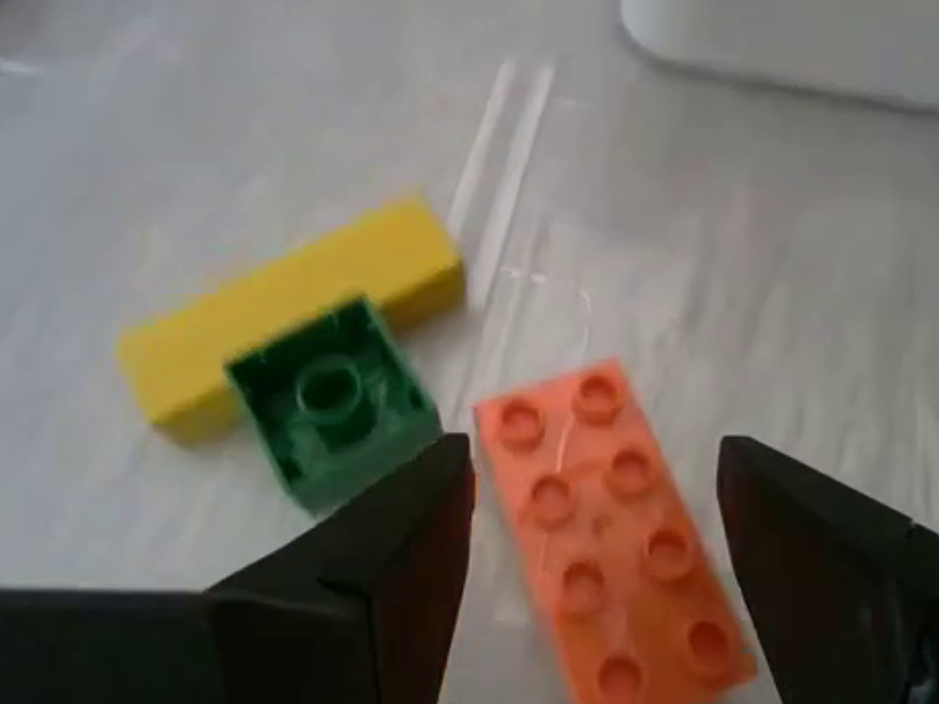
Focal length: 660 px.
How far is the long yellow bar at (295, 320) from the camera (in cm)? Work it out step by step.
Physical span ≈ 7.6 cm
Edge pixels: (135, 399), (454, 244)
Apparent span = √((454 - 135)² + (399 - 244)²) = 355 px
Depth = focal length × physical span / apparent span = 660 × 7.6 / 355 = 14.1 cm
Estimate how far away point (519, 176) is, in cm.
18.4
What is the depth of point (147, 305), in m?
0.164
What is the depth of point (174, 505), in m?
0.142
